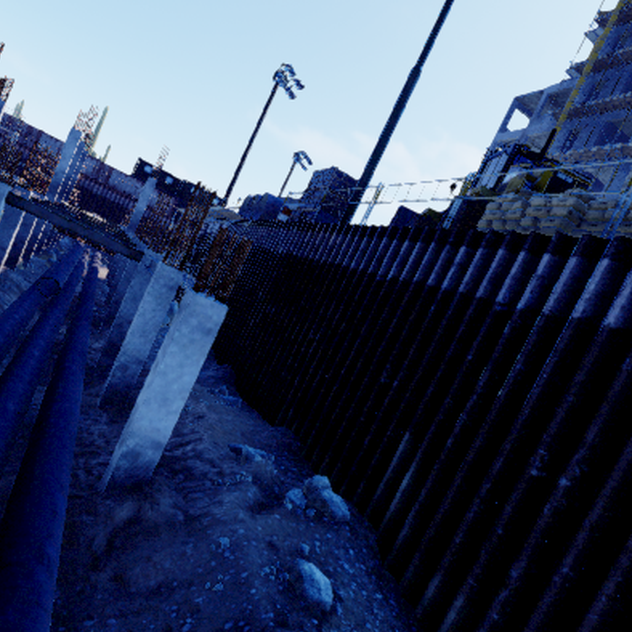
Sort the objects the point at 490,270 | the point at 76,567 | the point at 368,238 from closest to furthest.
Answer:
the point at 76,567 → the point at 490,270 → the point at 368,238

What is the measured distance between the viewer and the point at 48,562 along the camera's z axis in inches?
189

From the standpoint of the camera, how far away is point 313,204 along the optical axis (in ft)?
68.9

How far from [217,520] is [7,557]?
3359 mm

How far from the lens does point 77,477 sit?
8.67m

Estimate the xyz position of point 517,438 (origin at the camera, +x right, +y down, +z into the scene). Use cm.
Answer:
(278, 173, 735)

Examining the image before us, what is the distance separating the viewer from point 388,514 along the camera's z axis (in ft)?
28.8

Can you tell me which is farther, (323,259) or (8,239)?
(8,239)

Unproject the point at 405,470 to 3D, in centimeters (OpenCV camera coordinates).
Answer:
(154, 275, 910)

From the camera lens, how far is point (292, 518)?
8.12 metres

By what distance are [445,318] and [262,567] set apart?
17.8 ft

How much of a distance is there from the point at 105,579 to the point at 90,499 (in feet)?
5.15

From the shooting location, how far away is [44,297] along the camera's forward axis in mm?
16942

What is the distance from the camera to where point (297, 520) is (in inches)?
320

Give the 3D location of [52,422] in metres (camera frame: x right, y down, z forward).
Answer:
(-4.20, 1.69, 7.74)

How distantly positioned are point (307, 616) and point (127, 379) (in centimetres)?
810

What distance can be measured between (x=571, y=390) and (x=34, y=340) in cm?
1071

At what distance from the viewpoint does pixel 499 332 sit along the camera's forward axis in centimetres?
862

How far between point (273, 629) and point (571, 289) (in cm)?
610

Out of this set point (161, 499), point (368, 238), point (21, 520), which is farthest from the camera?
point (368, 238)

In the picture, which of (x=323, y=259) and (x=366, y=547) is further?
(x=323, y=259)

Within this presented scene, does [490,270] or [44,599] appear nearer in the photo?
[44,599]

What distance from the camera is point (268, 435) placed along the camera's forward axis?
12.2 metres
